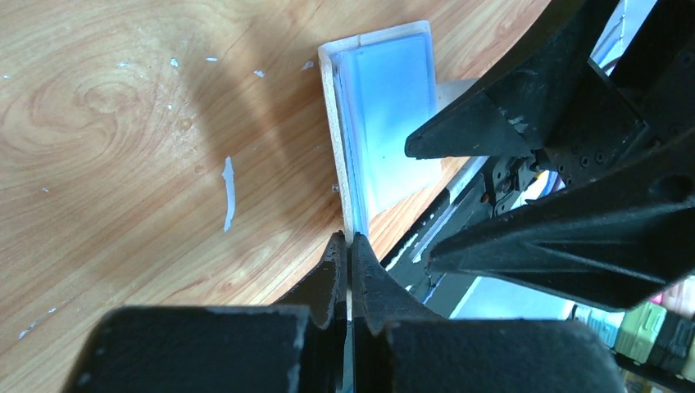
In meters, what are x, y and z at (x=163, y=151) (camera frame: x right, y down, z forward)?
(-0.072, -0.019, 0.134)

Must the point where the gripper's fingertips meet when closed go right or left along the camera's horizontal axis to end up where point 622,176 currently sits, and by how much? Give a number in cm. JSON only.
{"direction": "right", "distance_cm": 8.3}

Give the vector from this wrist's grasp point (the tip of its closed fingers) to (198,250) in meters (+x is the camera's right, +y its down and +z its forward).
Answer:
(-0.066, 0.004, 0.004)

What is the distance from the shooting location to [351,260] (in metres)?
0.12

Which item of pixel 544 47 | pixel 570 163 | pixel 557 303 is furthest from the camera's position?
pixel 557 303

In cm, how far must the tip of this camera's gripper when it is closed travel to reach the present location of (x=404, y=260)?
12.7

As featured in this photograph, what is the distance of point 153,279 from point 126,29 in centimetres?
9.3

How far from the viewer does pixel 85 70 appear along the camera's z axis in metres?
0.11

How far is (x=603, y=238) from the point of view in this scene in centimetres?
12.6

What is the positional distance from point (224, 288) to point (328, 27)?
0.14m

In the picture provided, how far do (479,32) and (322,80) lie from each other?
15.8 centimetres

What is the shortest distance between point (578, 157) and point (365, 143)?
4.19 inches

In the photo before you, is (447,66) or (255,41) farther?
(447,66)

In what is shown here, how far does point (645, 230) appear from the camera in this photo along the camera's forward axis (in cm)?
12.3

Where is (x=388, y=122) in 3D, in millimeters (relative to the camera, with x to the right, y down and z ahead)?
(20, -45, 207)

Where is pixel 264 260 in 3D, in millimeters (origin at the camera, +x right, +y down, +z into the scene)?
(-45, 31, 178)

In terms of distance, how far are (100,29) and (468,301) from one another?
35.4 cm

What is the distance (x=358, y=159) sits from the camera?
200 mm

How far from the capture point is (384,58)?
19.4cm

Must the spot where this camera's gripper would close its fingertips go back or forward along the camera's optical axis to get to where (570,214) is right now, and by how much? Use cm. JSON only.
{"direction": "back", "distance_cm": 3.6}

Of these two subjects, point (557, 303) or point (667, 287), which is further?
point (557, 303)

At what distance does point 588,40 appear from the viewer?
0.15m

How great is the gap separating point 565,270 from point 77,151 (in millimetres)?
186

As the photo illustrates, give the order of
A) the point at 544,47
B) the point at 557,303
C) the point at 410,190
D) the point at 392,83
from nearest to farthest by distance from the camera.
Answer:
the point at 544,47 → the point at 392,83 → the point at 410,190 → the point at 557,303

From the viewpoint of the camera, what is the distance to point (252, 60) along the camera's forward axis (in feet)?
0.49

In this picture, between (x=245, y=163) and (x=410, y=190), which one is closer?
(x=245, y=163)

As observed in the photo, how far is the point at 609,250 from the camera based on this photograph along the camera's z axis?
12.7 cm
